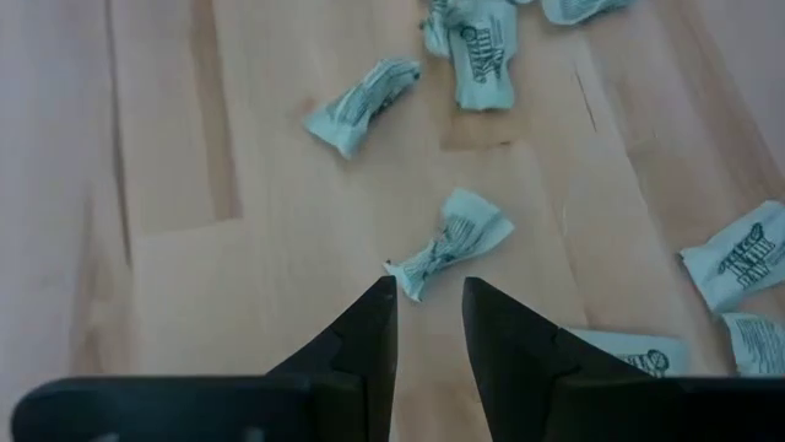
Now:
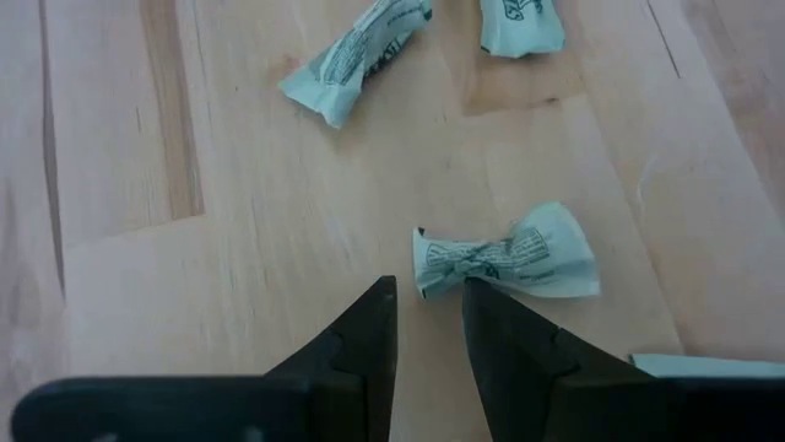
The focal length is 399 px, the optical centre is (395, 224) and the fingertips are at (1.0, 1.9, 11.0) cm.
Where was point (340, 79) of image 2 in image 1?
[352, 122]
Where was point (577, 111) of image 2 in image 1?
[522, 152]
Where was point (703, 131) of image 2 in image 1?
[610, 171]
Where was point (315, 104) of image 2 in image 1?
[332, 140]
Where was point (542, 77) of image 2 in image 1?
[498, 126]
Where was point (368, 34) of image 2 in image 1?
[373, 90]
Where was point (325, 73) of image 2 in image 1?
[339, 115]
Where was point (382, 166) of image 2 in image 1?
[379, 189]
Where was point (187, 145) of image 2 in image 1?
[229, 161]
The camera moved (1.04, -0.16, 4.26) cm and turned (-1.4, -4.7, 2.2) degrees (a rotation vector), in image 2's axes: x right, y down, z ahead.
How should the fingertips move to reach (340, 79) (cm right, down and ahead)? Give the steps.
Match in image 1: (352, 122)
Lens distortion: small
Corrected for the turn = (352, 122) rotated by (1.4, 4.7, -2.2) degrees = (381, 113)
Shift in x = 381 - 340 = 41 px
Pixels from centre = 381 - 395 = -14 px
Depth = (focal length · move right - pixels from centre · move ahead) / shift = (399 · 1.04 - (-14) · 4.26) / 41 = (414.96 - (-59.64)) / 41 = 474.6 / 41 = 11.6 cm
Right of the camera = (x - centre x) · depth / focal length = (340 - 395) · 11.6 / 399 = -1.6 cm
Down from the camera = (y - centre y) · depth / focal length = (79 - 224) · 11.6 / 399 = -4.2 cm
From the fingertips = (right, down, depth) - fingertips = (-1.6, -4.2, 11.6) - (1.0, 1.9, 11.0) = (-2.6, -6.1, 0.6) cm
Between the fingers? no
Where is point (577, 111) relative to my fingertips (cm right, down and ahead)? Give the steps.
Match in image 1: (522, 152)
Lens distortion: small
Corrected for the turn = (522, 152) rotated by (1.4, 4.7, -2.2) degrees = (557, 134)
Shift in y = 134 - 111 = 23 px
Pixels from centre = 134 - 224 = -90 px
Depth = (focal length · move down - pixels from centre · move ahead) / shift = (399 · (-0.16) - (-90) · 4.26) / 23 = (-63.84 - (-383.4)) / 23 = 319.56 / 23 = 13.9 cm
Right of the camera = (x - centre x) · depth / focal length = (577 - 395) · 13.9 / 399 = 6.3 cm
Down from the camera = (y - centre y) · depth / focal length = (111 - 224) · 13.9 / 399 = -3.9 cm
From the fingertips = (right, down, depth) - fingertips = (6.3, -3.9, 13.9) - (1.0, 1.9, 11.0) = (5.3, -5.8, 2.9) cm
Between the fingers? no
